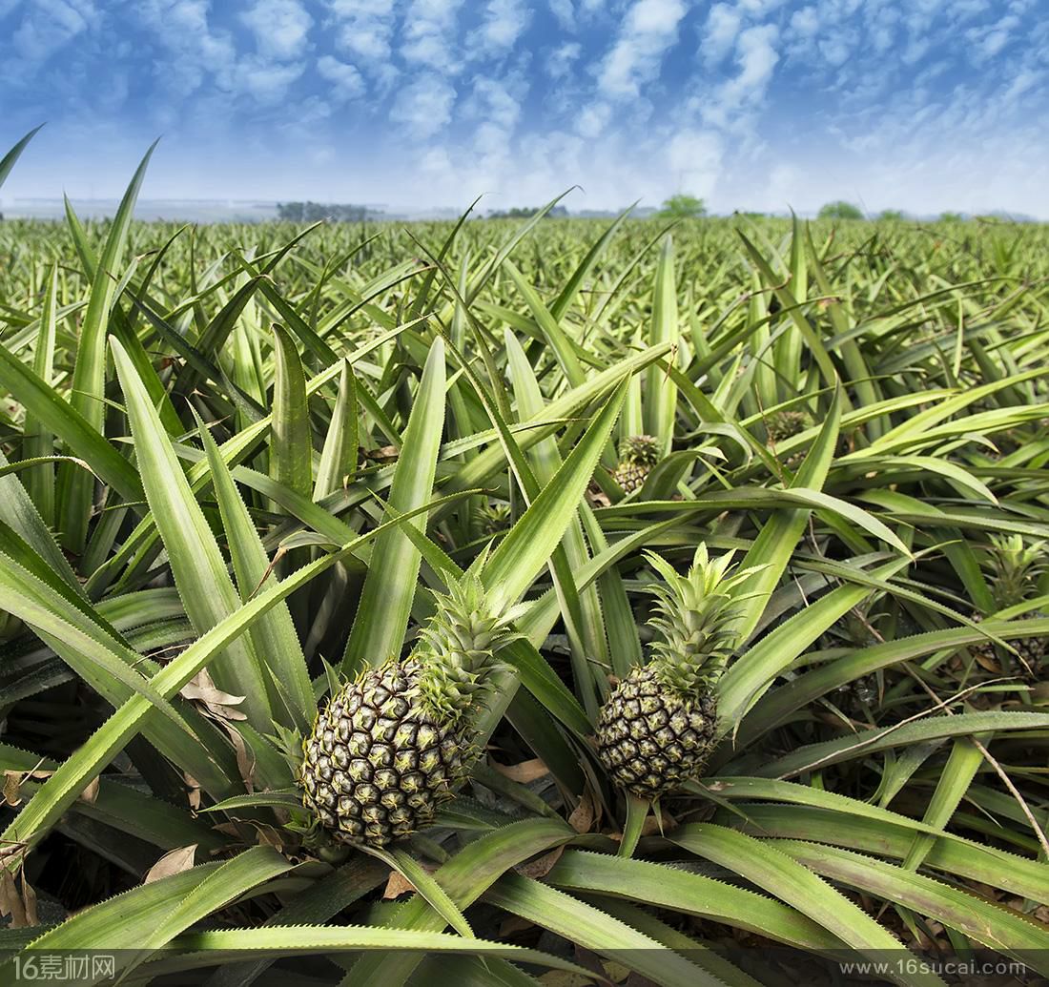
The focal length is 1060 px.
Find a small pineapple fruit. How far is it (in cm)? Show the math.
Position in the image: (402, 727)
Edges: (332, 833), (486, 601)
Size in the image = sqrt((486 - 332)^2 + (833 - 601)^2) = 278 px
Real size ≈ 21.8 cm
Depth = focal length * real size / size in the image = 1060 * 21.8 / 278 = 83.1 cm
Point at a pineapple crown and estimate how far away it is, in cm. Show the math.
Position in the image: (694, 621)
Edges: (683, 694), (705, 544)
Size in the image = sqrt((705 - 683)^2 + (694 - 544)^2) = 152 px
Real size ≈ 13.1 cm
Depth = focal length * real size / size in the image = 1060 * 13.1 / 152 = 91.4 cm
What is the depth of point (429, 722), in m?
0.826
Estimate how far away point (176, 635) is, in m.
1.070
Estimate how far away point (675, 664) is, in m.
0.934
